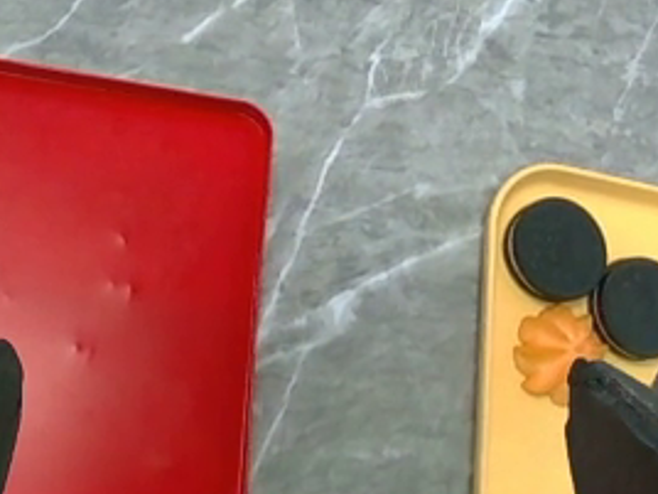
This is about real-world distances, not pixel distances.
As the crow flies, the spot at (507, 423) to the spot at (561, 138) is 0.138m.
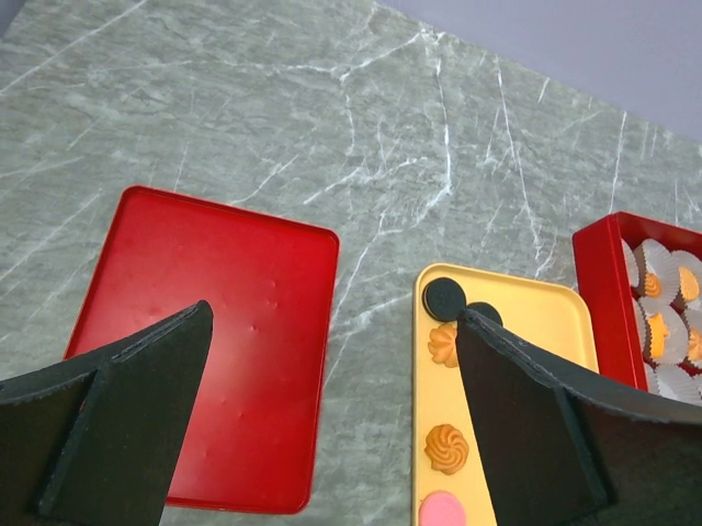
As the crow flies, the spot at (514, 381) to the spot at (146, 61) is 0.478m.
